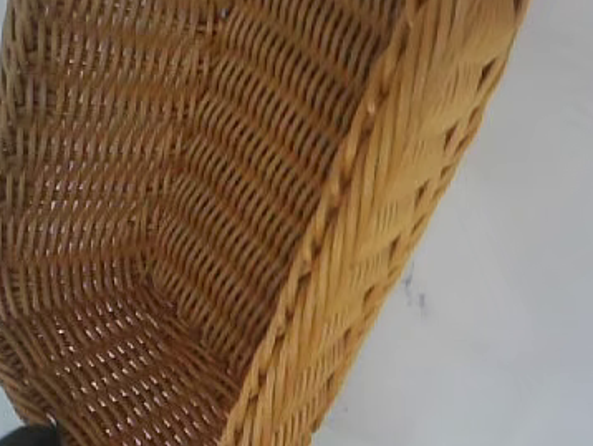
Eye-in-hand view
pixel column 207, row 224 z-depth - 15.0 in
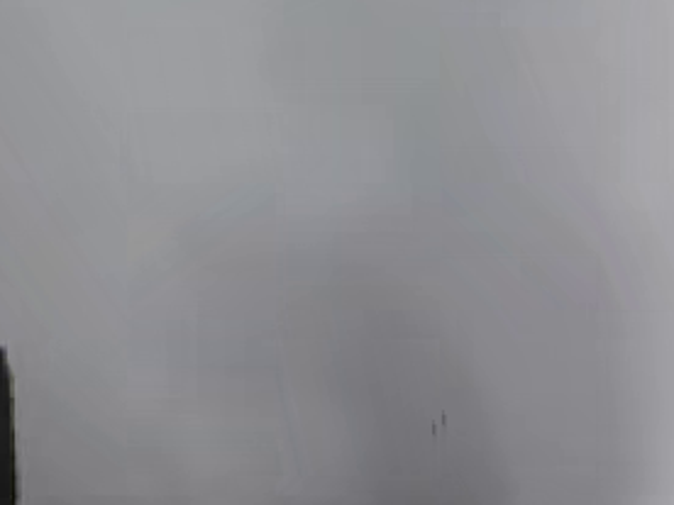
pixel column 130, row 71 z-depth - 10.8 in
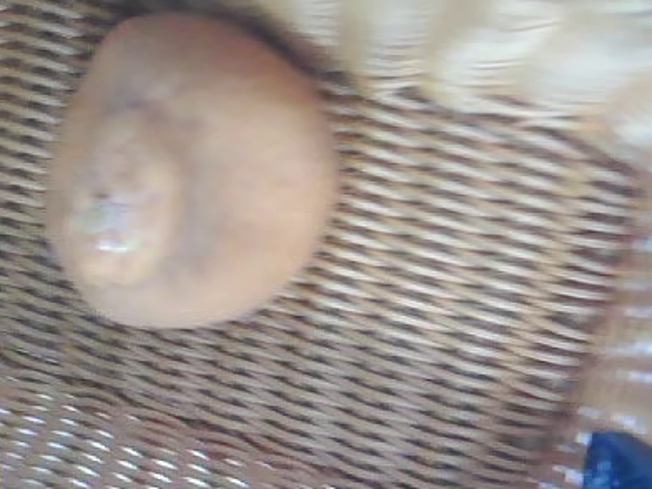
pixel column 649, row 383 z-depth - 9.3 in
